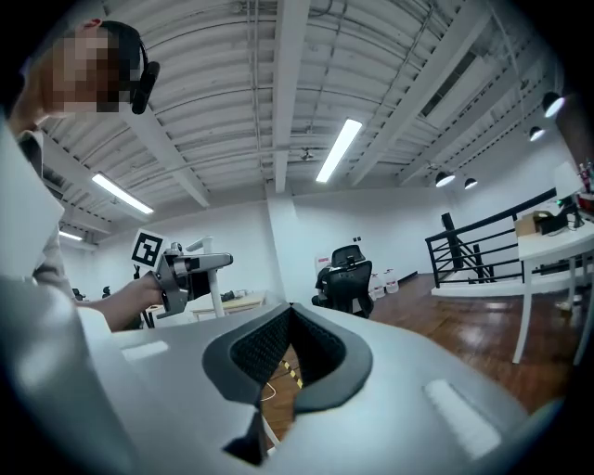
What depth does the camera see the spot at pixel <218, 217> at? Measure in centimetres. About 281.7 cm
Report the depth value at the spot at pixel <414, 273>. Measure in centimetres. About 309.6 cm
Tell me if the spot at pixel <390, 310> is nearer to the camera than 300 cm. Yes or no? Yes
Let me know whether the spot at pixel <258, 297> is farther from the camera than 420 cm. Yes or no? No
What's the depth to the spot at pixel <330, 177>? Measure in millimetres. About 3361 mm
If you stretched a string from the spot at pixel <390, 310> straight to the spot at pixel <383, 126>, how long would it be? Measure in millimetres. About 3189 mm
